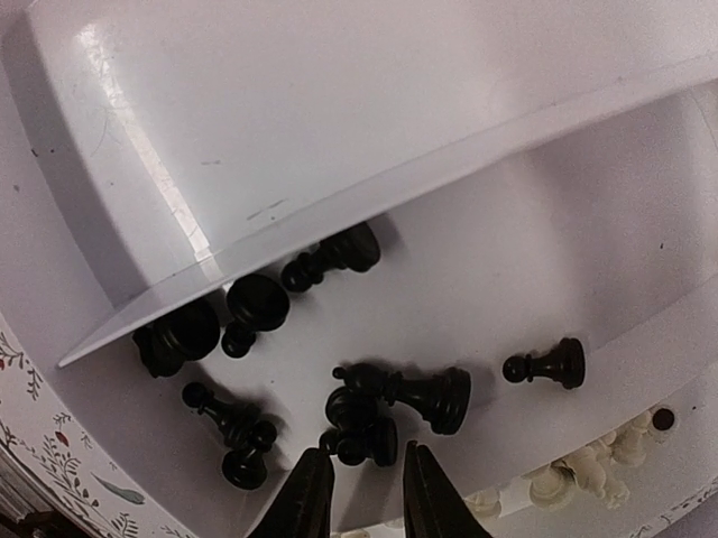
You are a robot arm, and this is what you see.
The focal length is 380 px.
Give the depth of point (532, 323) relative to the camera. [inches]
~4in
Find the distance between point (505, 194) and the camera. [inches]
~4in
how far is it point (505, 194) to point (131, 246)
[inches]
~4in
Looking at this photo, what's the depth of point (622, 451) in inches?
~5in
